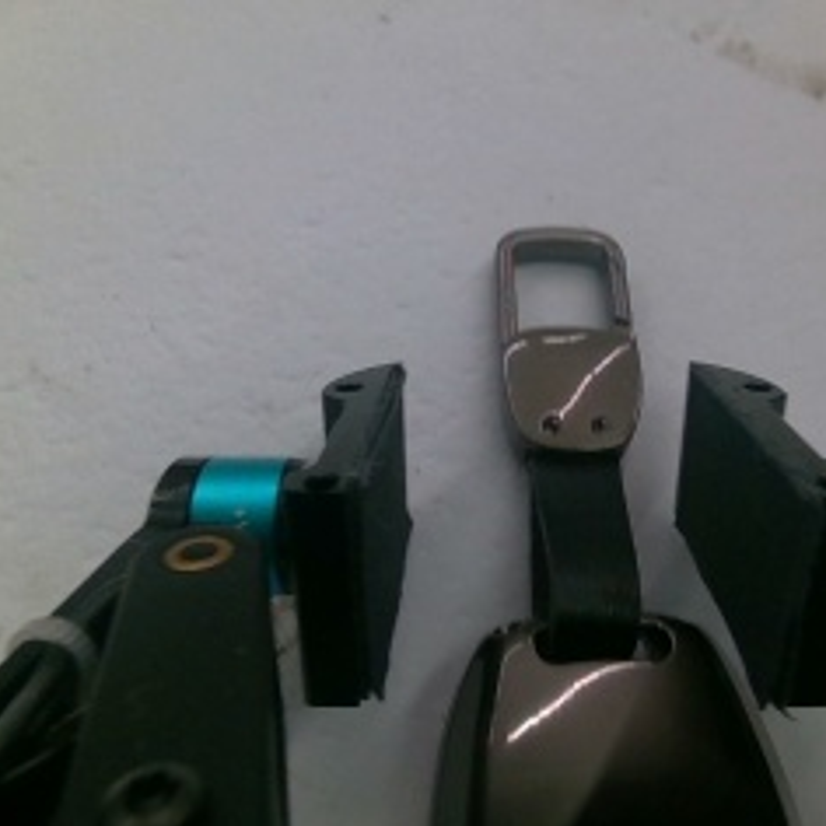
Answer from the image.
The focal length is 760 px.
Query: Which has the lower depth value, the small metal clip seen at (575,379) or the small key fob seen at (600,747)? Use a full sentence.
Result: The small metal clip seen at (575,379) and the small key fob seen at (600,747) differ in depth, and the closer of them is the small key fob.
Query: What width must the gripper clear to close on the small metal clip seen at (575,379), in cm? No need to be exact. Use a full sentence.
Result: The small metal clip seen at (575,379) measures 2 centimetres across.
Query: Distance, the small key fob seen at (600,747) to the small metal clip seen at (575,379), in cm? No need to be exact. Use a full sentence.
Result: The small metal clip seen at (575,379) lies at a distance from the small key fob seen at (600,747) of about 5 centimetres.
